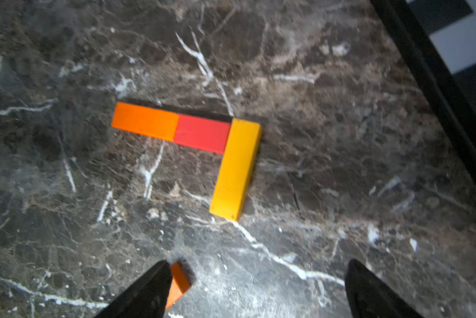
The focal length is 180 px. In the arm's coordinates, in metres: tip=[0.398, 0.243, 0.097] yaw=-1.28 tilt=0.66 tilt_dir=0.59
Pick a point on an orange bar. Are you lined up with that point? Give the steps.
Orange bar: at (142, 120)
Where the gripper would land if it went straight down: (275, 236)
Error right in the picture ≈ -0.147 m
Error up in the picture ≈ 0.114 m
Picture right, in the arm's axes = (cos(yaw), sin(yaw)) = (cos(-1.28), sin(-1.28)) = (0.287, -0.958)
Picture up, in the arm's axes = (-sin(yaw), cos(yaw)) = (0.958, 0.287)
Move = error right × picture right + error up × picture up = -0.147 × (0.287, -0.958) + 0.114 × (0.958, 0.287) = (0.067, 0.174) m
Target = tip + move = (0.398, 0.243) + (0.067, 0.174) = (0.465, 0.417) m
Distance to move = √(0.067² + 0.174²) = 0.186 m
Lined up (within 0.02 m)? 0.186 ≥ 0.02, so no
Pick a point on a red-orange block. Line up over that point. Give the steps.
Red-orange block: at (201, 133)
Where the gripper would land if it went straight down: (275, 236)
Error right in the picture ≈ -0.073 m
Error up in the picture ≈ 0.095 m
Picture right, in the arm's axes = (cos(yaw), sin(yaw)) = (cos(-1.28), sin(-1.28)) = (0.287, -0.958)
Picture up, in the arm's axes = (-sin(yaw), cos(yaw)) = (0.958, 0.287)
Move = error right × picture right + error up × picture up = -0.073 × (0.287, -0.958) + 0.095 × (0.958, 0.287) = (0.070, 0.097) m
Target = tip + move = (0.398, 0.243) + (0.070, 0.097) = (0.468, 0.340) m
Distance to move = √(0.070² + 0.097²) = 0.120 m
Lined up before moving (within 0.02 m)? 0.120 ≥ 0.02, so no
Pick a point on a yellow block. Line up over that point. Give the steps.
Yellow block: at (242, 145)
Where the gripper would land if it went straight down: (275, 236)
Error right in the picture ≈ -0.028 m
Error up in the picture ≈ 0.081 m
Picture right, in the arm's axes = (cos(yaw), sin(yaw)) = (cos(-1.28), sin(-1.28)) = (0.287, -0.958)
Picture up, in the arm's axes = (-sin(yaw), cos(yaw)) = (0.958, 0.287)
Move = error right × picture right + error up × picture up = -0.028 × (0.287, -0.958) + 0.081 × (0.958, 0.287) = (0.070, 0.050) m
Target = tip + move = (0.398, 0.243) + (0.070, 0.050) = (0.468, 0.293) m
Distance to move = √(0.070² + 0.050²) = 0.086 m
Lined up before moving (within 0.02 m)? 0.086 ≥ 0.02, so no
